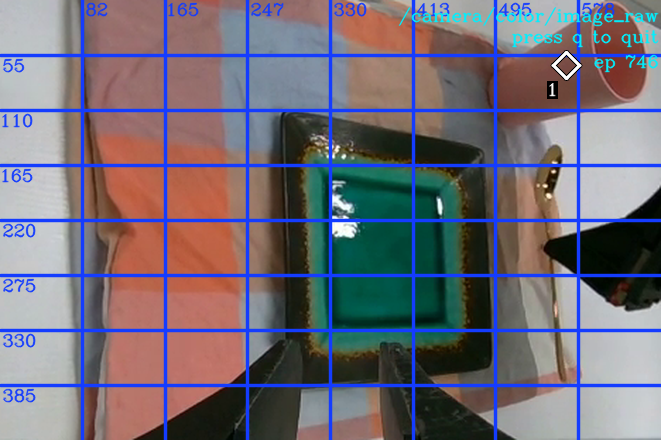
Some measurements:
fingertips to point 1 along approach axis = 14in
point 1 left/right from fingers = 7in to the right
